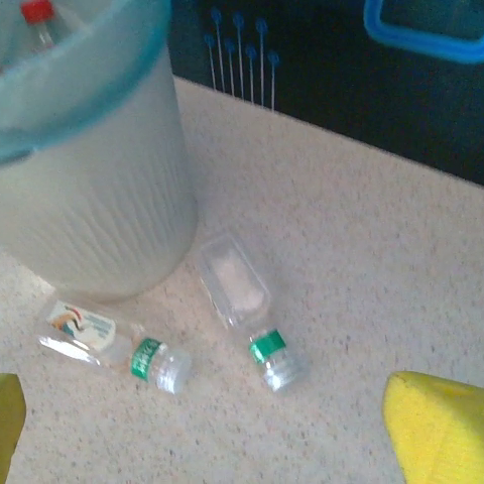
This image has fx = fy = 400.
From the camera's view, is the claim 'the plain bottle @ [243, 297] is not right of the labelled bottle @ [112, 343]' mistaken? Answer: yes
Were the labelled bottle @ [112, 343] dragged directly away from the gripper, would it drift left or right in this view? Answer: left
